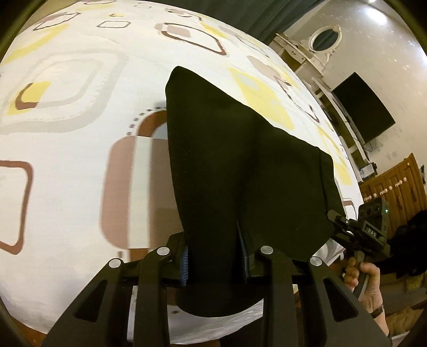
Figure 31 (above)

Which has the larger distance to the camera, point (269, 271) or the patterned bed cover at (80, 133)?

the patterned bed cover at (80, 133)

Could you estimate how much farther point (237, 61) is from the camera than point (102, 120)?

28.7 cm

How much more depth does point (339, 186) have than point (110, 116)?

26.3 cm

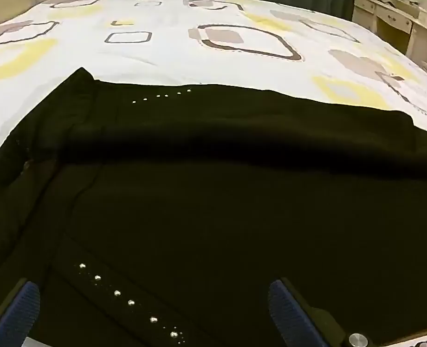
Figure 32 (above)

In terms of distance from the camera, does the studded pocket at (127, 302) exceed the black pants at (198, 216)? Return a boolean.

false

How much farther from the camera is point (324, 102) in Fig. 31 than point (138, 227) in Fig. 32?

131.5 cm

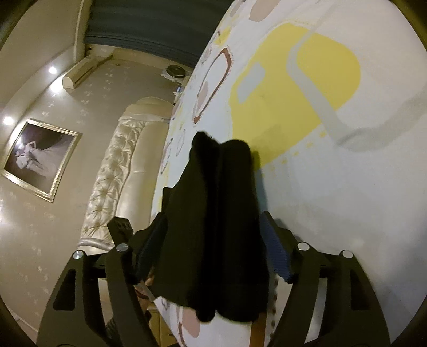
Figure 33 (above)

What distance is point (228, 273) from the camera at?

10.1 cm

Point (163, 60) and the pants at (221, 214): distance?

311.7 cm

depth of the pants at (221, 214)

12.6 cm

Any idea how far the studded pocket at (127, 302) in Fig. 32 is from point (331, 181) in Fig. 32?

22.9 cm

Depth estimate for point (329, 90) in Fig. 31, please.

152.8 cm

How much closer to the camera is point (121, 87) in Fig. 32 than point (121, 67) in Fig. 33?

177.4 cm

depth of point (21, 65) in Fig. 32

47.1 cm

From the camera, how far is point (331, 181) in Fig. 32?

28.3 cm

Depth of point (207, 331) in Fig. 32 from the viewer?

15.5 cm

